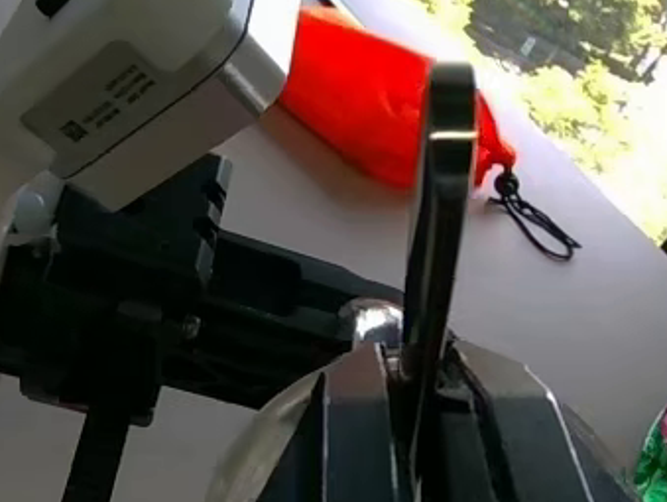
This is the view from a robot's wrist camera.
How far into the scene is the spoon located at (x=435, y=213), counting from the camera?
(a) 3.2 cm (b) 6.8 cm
b
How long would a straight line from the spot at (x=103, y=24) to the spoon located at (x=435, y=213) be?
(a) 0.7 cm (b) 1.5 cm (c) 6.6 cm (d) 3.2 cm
c
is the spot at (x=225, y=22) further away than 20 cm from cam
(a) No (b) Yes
a
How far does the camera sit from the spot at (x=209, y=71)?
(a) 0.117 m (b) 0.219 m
a
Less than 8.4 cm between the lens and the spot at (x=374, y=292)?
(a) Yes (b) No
b
